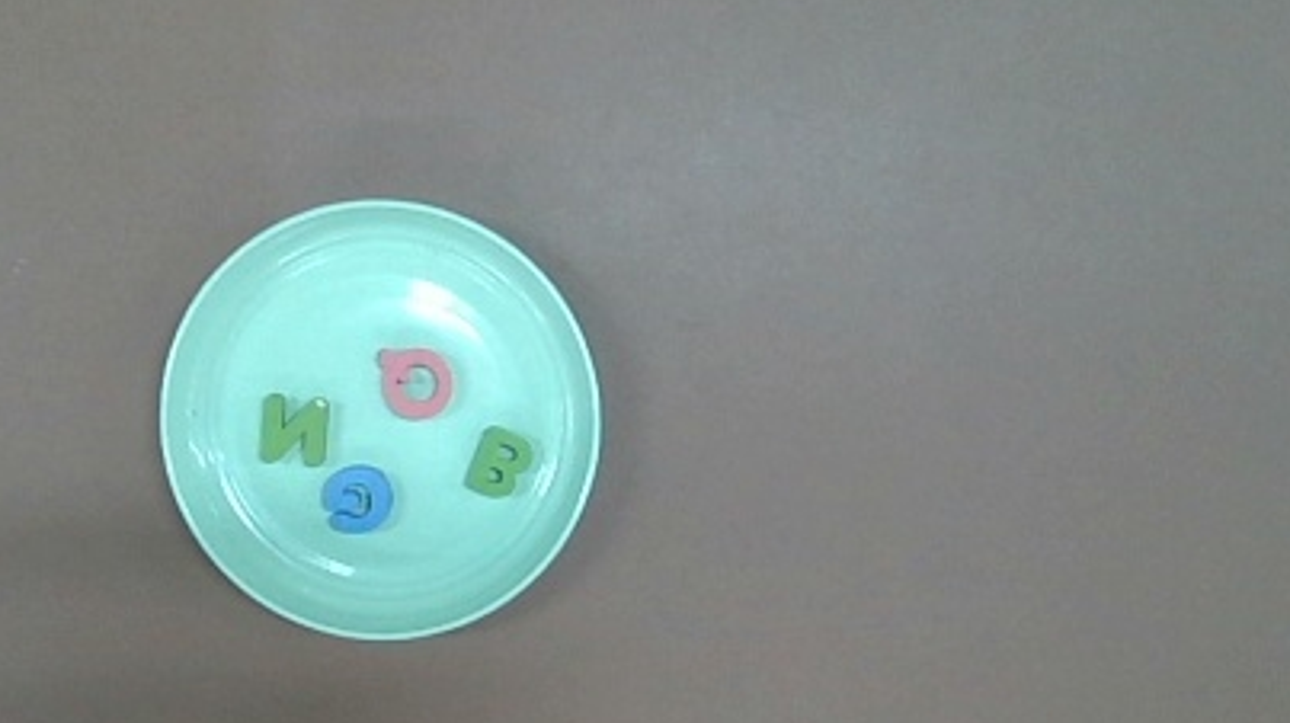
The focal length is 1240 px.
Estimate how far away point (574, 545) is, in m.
0.59
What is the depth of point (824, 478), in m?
0.58
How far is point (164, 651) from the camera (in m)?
0.60
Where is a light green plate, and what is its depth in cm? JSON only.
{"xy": [232, 331], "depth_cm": 56.7}
